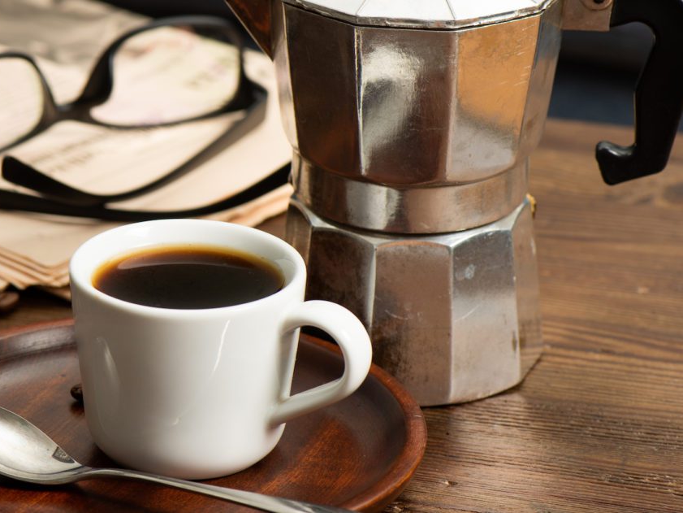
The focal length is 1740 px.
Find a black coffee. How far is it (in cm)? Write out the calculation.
Location: (189, 276)
Endpoints: (92, 279), (281, 276)
Size in pixels = sqrt((281 - 92)**2 + (279 - 276)**2) = 189 px
Actual size ~ 5.1 cm
Depth = focal length * actual size / size in pixels = 1740 * 5.1 / 189 = 47.0 cm
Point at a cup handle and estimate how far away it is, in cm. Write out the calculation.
Location: (346, 343)
Endpoints: (311, 410), (342, 307)
Size in pixels = sqrt((342 - 311)**2 + (410 - 307)**2) = 108 px
Actual size ~ 2.8 cm
Depth = focal length * actual size / size in pixels = 1740 * 2.8 / 108 = 45.1 cm
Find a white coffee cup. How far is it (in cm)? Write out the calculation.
Location: (200, 357)
Endpoints: (80, 357), (369, 359)
Size in pixels = sqrt((369 - 80)**2 + (359 - 357)**2) = 289 px
Actual size ~ 7.5 cm
Depth = focal length * actual size / size in pixels = 1740 * 7.5 / 289 = 45.2 cm
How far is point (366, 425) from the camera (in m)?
0.48
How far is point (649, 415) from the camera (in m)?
0.52
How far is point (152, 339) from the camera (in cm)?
43.6
